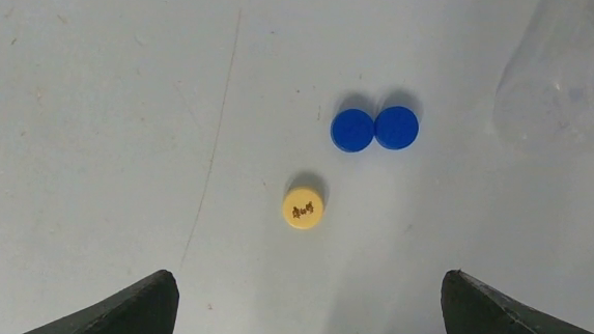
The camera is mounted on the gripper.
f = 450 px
Question: With fingers that open to 6 centimetres, is the small blue cap near (395, 120) too wide for the gripper to close around it? Write 1 for yes and 0 for no.
Answer: 0

Question: If the small blue cap near (395, 120) were slid to the yellow cap near (304, 203), which way would it move in the image, down or up?
Answer: down

Question: To get the small blue cap near (395, 120) over to the yellow cap near (304, 203), would it have to go right or left in the image?
Answer: left

Question: Compared with 6 centimetres, is the yellow cap near (304, 203) wider? Write 1 for yes and 0 for no.
Answer: 0

